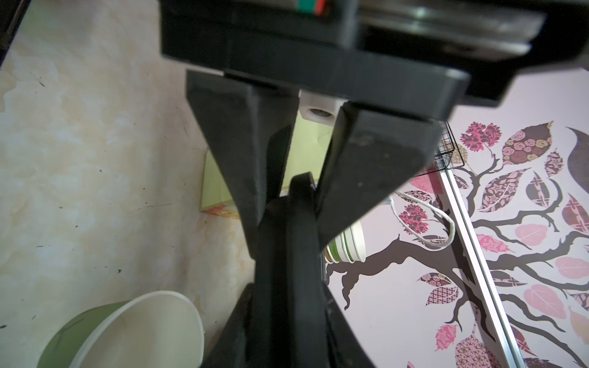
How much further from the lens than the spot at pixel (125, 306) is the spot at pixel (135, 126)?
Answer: 5.5 inches.
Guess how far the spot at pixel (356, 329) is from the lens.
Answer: 25.7 inches.
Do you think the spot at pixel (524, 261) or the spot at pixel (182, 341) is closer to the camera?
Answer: The spot at pixel (182, 341).
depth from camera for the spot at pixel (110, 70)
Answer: 10.6 inches.
